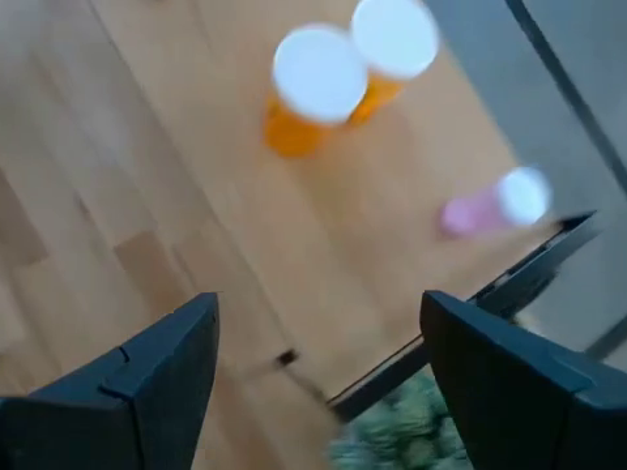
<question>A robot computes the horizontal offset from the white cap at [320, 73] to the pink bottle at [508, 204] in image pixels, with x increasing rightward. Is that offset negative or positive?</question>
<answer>Positive.</answer>
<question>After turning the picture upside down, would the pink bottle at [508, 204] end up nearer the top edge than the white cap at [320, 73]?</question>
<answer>Yes.</answer>
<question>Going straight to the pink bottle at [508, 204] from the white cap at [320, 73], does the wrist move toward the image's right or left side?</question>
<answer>Right.</answer>
